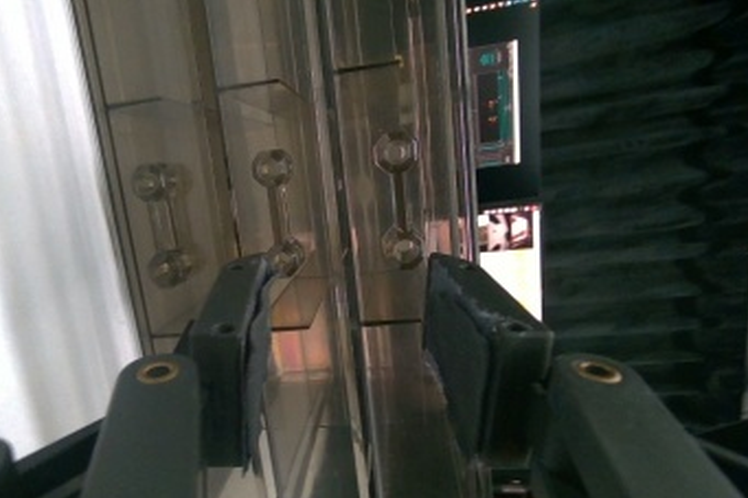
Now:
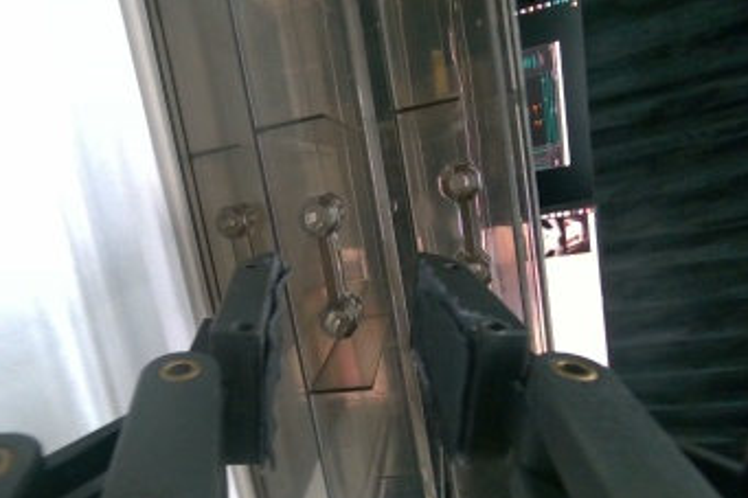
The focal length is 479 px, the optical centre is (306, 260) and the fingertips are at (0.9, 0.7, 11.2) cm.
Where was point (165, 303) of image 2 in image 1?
[67, 269]
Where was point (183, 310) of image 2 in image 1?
[89, 275]
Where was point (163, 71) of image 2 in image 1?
[76, 6]
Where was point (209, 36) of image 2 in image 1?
out of view
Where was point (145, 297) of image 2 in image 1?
[41, 260]
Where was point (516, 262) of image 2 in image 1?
[450, 242]
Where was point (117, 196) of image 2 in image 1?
[7, 143]
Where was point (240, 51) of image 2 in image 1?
out of view
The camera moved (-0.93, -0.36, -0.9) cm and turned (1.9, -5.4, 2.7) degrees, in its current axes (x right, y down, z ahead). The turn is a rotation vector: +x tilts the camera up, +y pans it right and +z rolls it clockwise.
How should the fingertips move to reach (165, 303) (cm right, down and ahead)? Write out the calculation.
Same point in image 1: (67, 269)
Lens distortion: small
With the camera's turn undone = (67, 269) rotated by (-1.9, 5.4, -2.7) degrees = (122, 294)
Parallax in x = 122 - 165 = -43 px
Pixels from centre = 122 - 306 = -184 px
Depth = (focal length · move right - pixels from centre · move ahead) / parallax = (479 · (-0.93) - (-184) · (-0.9)) / (-43) = (-445.47 - 165.6) / (-43) = -611.07 / (-43) = 14.2 cm
Right of the camera = (x - centre x) · depth / focal length = (165 - 306) · 14.2 / 479 = -4.2 cm
Down from the camera = (y - centre y) · depth / focal length = (303 - 260) · 14.2 / 479 = 1.3 cm
Offset = (right, down, depth) - fingertips = (-4.2, 1.3, 14.2) - (0.9, 0.7, 11.2) = (-5.1, 0.6, 3.0) cm
Between the fingers? no
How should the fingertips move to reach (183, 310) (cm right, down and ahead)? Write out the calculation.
Same point in image 1: (89, 275)
Lens distortion: small
With the camera's turn undone = (89, 275) rotated by (-1.9, 5.4, -2.7) degrees = (142, 299)
Parallax in x = 142 - 183 = -41 px
Pixels from centre = 142 - 306 = -164 px
Depth = (focal length · move right - pixels from centre · move ahead) / parallax = (479 · (-0.93) - (-164) · (-0.9)) / (-41) = (-445.47 - 147.6) / (-41) = -593.07 / (-41) = 14.5 cm
Right of the camera = (x - centre x) · depth / focal length = (183 - 306) · 14.5 / 479 = -3.7 cm
Down from the camera = (y - centre y) · depth / focal length = (310 - 260) · 14.5 / 479 = 1.5 cm
Offset = (right, down, depth) - fingertips = (-3.7, 1.5, 14.5) - (0.9, 0.7, 11.2) = (-4.6, 0.8, 3.3) cm
Between the fingers? no
